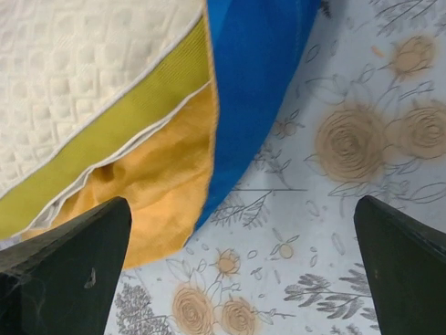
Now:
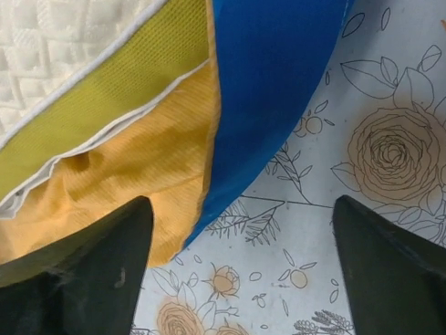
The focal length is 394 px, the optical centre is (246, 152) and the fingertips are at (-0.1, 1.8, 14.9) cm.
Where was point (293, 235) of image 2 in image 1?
[279, 215]
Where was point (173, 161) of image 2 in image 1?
[184, 163]
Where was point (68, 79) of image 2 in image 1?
[111, 98]
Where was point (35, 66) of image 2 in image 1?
[89, 89]
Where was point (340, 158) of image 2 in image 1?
[310, 151]
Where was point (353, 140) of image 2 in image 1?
[318, 136]
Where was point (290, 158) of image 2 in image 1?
[274, 155]
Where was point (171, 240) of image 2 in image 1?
[183, 232]
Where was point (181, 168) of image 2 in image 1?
[190, 167]
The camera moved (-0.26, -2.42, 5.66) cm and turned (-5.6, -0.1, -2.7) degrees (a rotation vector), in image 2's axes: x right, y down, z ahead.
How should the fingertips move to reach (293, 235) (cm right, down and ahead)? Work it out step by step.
In image 1: (279, 215)
Lens distortion: small
Without the rotation = (279, 215) rotated by (5.6, 0.1, 2.7) degrees = (277, 177)
Disparity in y = 177 − 235 = -58 px
Pixels from centre = 177 − 152 = 25 px
Depth = (focal length × move down − pixels from centre × move ahead) / disparity = (394 × (-2.42) − 25 × 5.66) / (-58) = (-953.48 − 141.5) / (-58) = -1094.98 / (-58) = 18.9 cm
Right of the camera = (x − centre x) × depth / focal length = (293 − 246) × 18.9 / 394 = 2.3 cm
Down from the camera = (y − centre y) × depth / focal length = (235 − 152) × 18.9 / 394 = 4.0 cm
From the fingertips = (right, down, depth) − fingertips = (2.3, 4.0, 18.9) − (-0.1, 1.8, 14.9) = (2.4, 2.2, 4.0) cm
If I closed now, would that point be between the fingertips? no
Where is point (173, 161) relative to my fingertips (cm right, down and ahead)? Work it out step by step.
In image 1: (184, 163)
Lens distortion: small
Without the rotation = (184, 163) rotated by (5.6, 0.1, 2.7) degrees = (185, 122)
Disparity in y = 122 − 161 = -39 px
Pixels from centre = 122 − 152 = -30 px
Depth = (focal length × move down − pixels from centre × move ahead) / disparity = (394 × (-2.42) − (-30) × 5.66) / (-39) = (-953.48 − (-169.8)) / (-39) = -783.68 / (-39) = 20.1 cm
Right of the camera = (x − centre x) × depth / focal length = (173 − 246) × 20.1 / 394 = -3.7 cm
Down from the camera = (y − centre y) × depth / focal length = (161 − 152) × 20.1 / 394 = 0.5 cm
From the fingertips = (right, down, depth) − fingertips = (-3.7, 0.5, 20.1) − (-0.1, 1.8, 14.9) = (-3.6, -1.3, 5.2) cm
If I closed now, would that point be between the fingertips? no
